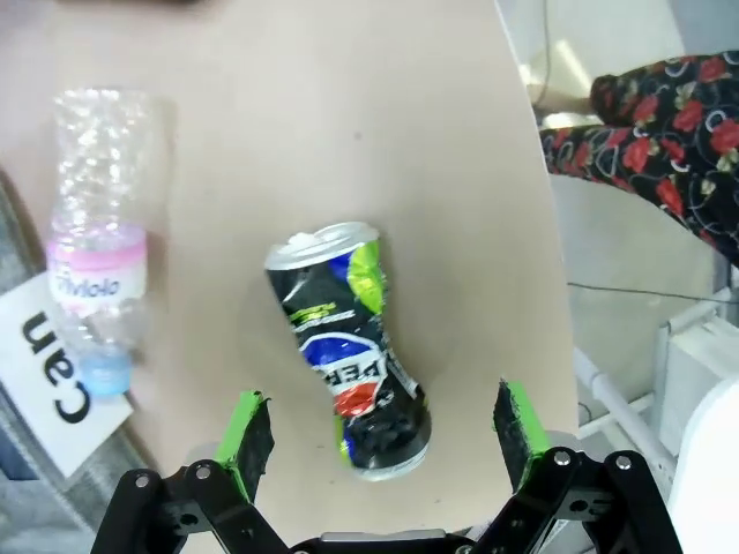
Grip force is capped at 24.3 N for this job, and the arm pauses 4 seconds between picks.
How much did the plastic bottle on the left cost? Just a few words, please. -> Can't tell from the photo.
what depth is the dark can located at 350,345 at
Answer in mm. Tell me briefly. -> Looking through the camera, the dark can located at 350,345 is about 192 mm away.
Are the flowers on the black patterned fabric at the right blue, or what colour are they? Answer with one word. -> Red
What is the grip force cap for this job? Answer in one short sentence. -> The grip force is capped at 24.3 N.
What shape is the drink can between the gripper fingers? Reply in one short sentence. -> It is a cylinder that has been dented and bent out of shape.
